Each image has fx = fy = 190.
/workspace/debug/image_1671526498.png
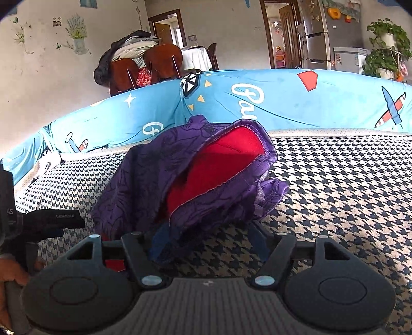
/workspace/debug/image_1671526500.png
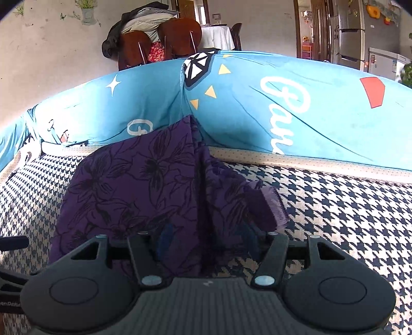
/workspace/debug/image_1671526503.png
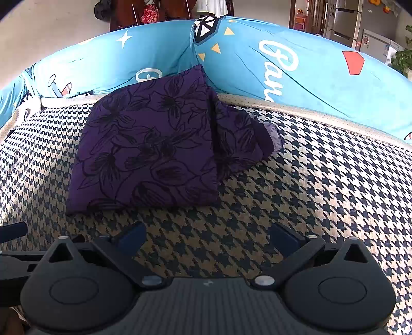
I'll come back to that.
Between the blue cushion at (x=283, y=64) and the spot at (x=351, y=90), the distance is 16.4 centimeters.
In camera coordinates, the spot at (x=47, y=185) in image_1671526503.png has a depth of 26.5 centimeters.
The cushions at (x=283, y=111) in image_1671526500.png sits 28.6 centimeters from the camera.
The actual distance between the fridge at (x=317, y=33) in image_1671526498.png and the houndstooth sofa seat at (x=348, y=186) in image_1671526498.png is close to 242.6 centimeters.
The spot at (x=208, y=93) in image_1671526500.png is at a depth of 31.2 centimeters.
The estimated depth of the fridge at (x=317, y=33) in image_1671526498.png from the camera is 153.2 centimeters.
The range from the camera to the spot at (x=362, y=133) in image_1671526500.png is 24.8 centimeters.
